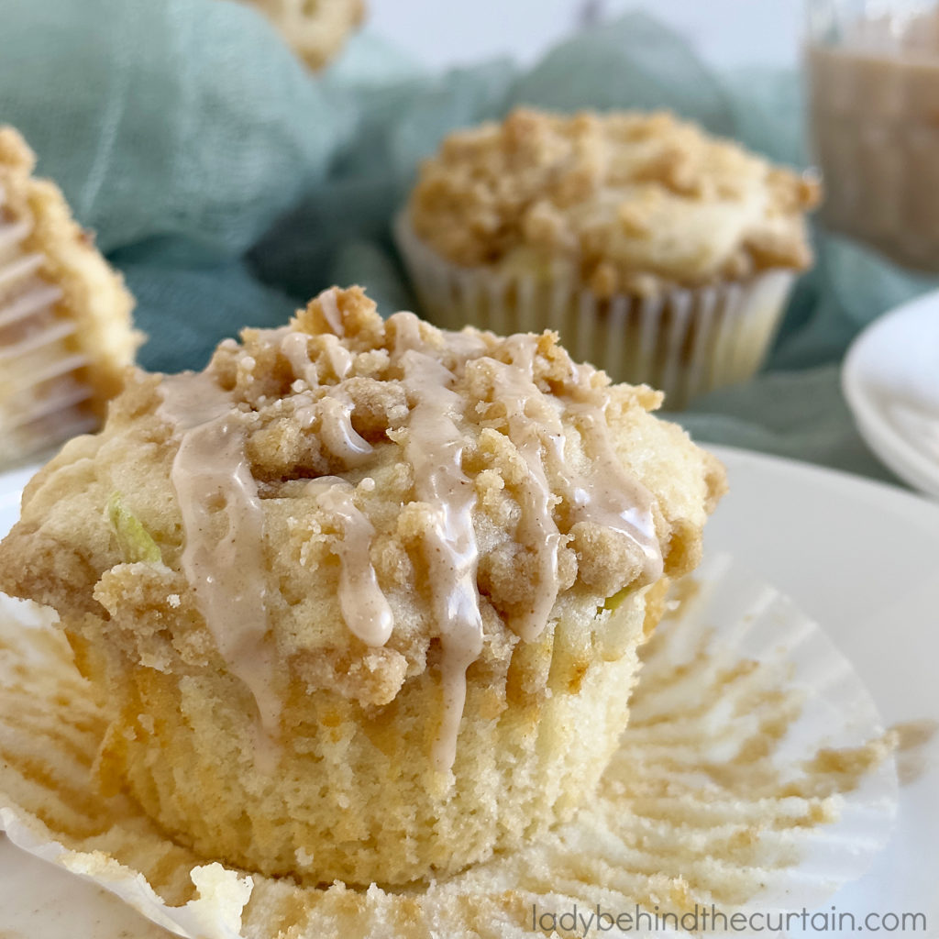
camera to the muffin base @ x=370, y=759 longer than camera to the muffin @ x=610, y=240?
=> no
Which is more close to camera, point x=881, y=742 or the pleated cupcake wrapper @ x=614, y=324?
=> point x=881, y=742
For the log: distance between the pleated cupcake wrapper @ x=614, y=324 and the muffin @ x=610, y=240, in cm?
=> 1.8
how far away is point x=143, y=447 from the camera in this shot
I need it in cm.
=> 17.2
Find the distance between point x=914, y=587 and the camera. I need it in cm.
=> 20.3
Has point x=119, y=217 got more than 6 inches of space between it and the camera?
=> yes
